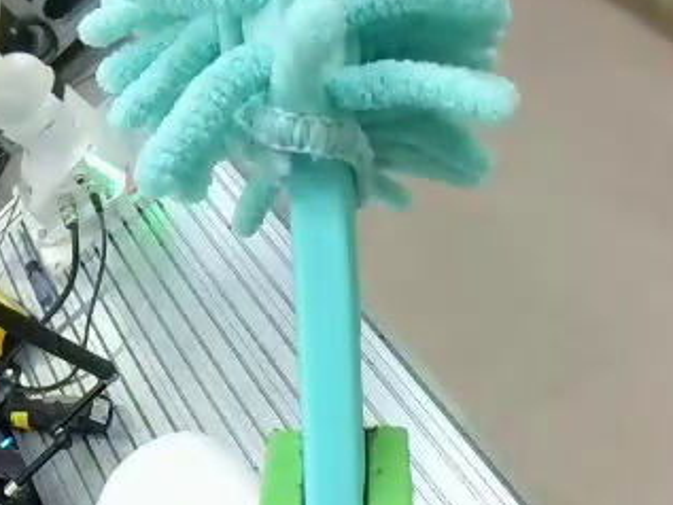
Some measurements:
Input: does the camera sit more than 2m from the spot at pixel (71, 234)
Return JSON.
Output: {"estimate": false}
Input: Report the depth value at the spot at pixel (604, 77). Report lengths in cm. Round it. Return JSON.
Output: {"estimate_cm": 74}
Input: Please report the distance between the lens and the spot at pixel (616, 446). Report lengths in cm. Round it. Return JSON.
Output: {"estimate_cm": 59}
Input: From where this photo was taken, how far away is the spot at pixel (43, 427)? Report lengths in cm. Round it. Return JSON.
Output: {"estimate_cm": 97}
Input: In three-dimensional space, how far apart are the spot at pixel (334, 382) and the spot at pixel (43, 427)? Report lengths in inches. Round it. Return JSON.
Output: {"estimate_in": 38}
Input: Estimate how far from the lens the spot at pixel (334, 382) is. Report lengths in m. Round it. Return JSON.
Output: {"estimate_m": 0.11}
